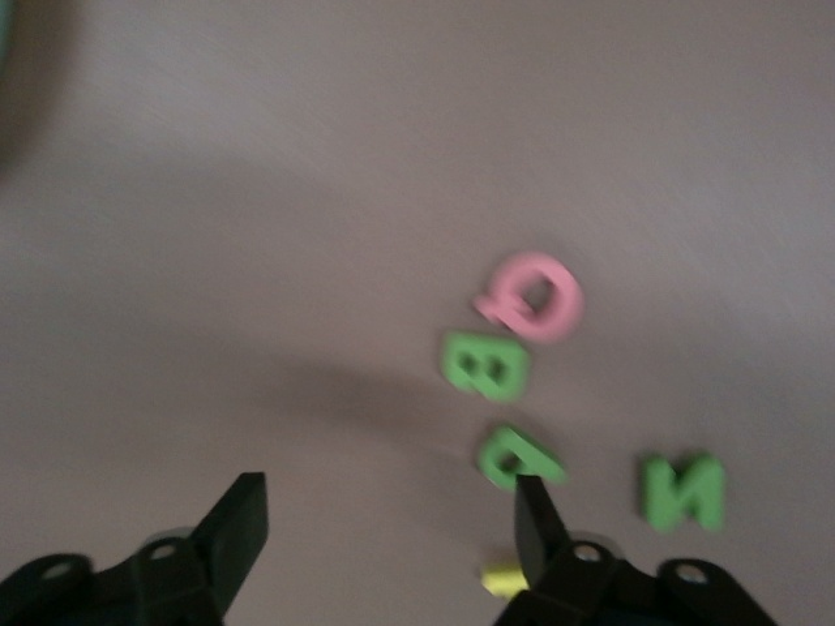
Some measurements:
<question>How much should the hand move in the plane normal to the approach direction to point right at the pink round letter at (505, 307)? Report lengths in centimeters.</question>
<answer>4.4 centimeters right, 6.3 centimeters up.</answer>
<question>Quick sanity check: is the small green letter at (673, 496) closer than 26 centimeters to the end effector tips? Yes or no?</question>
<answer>Yes.</answer>
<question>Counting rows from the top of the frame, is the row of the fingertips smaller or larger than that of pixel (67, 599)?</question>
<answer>Smaller.</answer>
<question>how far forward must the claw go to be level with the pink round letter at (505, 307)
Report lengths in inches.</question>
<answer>Roughly 1.7 inches.</answer>
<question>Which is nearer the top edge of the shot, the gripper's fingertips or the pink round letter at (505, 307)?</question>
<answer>The pink round letter at (505, 307).</answer>
